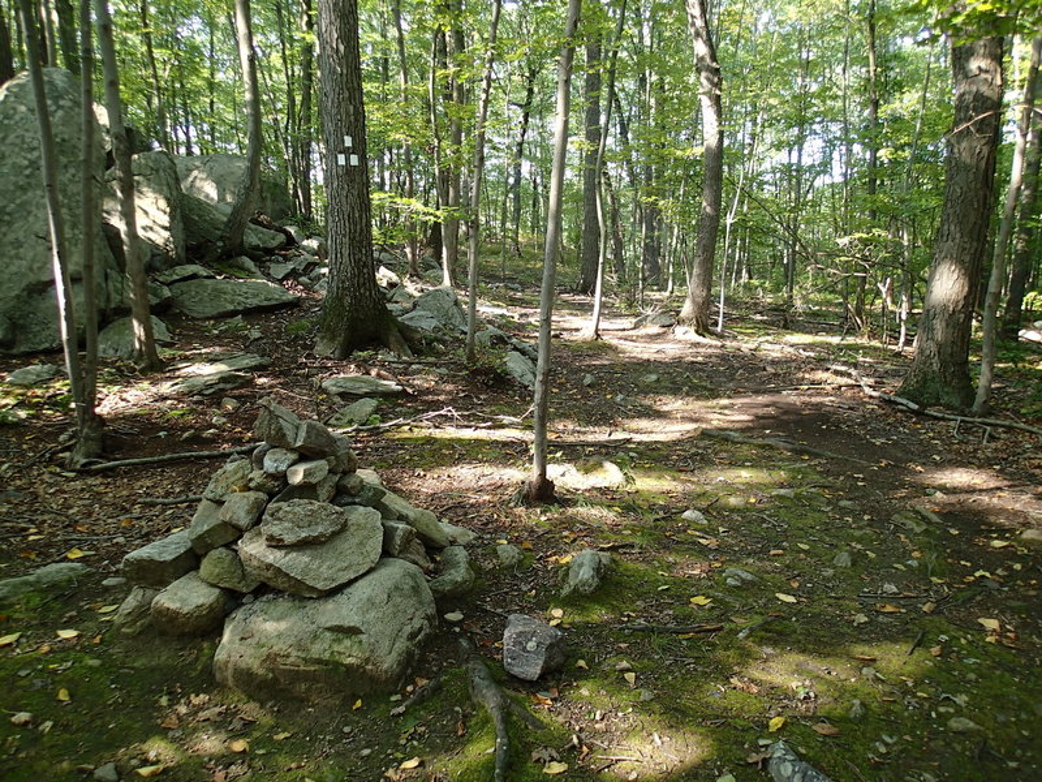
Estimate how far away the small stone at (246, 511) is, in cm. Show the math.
Opposite edges: (258, 491), (239, 530)
Real size ≈ 25.7 cm
Apparent size = √((258 - 239)² + (530 - 491)²) = 43 px
Focal length ≈ 550 px
Depth = focal length × real size / apparent size = 550 × 25.7 / 43 = 328.7 cm
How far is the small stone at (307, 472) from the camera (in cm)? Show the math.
Opposite edges: (286, 475), (329, 470)
Real size ≈ 26.6 cm
Apparent size = √((329 - 286)² + (475 - 470)²) = 43 px
Depth = focal length × real size / apparent size = 550 × 26.6 / 43 = 340.2 cm
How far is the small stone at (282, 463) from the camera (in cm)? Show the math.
Opposite edges: (262, 459), (298, 459)
Real size ≈ 22.2 cm
Apparent size = 298 - 262 = 36 px
Depth = focal length × real size / apparent size = 550 × 22.2 / 36 = 339.2 cm
